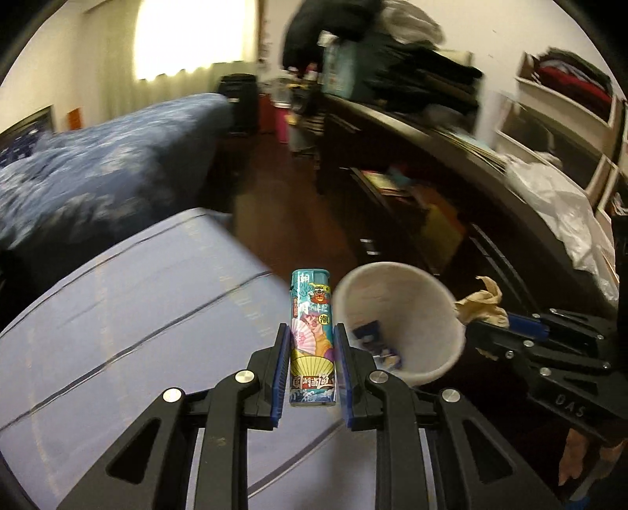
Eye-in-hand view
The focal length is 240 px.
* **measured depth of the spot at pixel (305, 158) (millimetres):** 1891
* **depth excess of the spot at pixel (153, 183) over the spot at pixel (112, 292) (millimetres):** 211
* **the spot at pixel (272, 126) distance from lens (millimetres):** 2292
